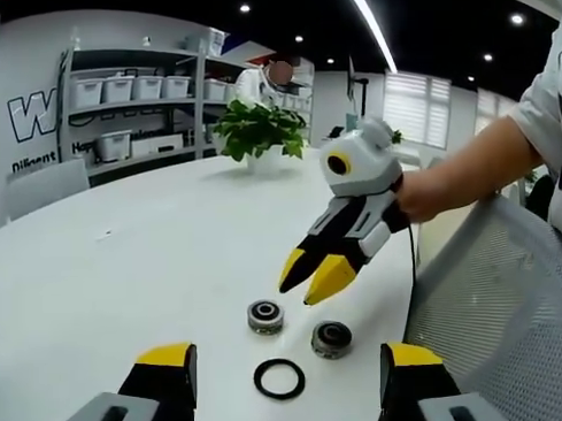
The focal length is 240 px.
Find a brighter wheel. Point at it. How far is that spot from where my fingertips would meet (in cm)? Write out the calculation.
Where the fingertips would meet: pixel (305, 348), depth ~ 11.6 cm
Brighter wheel: pixel (264, 318), depth ~ 25.5 cm
Ahead = object depth - fingertip depth = 25.5 - 11.6 = 13.9 cm
Right of the fingertips ~ -4.1 cm
Down from the fingertips ~ 3.3 cm
Distance = sqrt(ahead**2 + right**2 + down**2) = sqrt(13.9**2 + (-4.1)**2 + 3.3**2) = 14.9 cm
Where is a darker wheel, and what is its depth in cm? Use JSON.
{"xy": [333, 339], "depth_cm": 23.2}
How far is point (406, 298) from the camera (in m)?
0.32
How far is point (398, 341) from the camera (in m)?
0.25
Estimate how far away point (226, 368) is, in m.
0.21
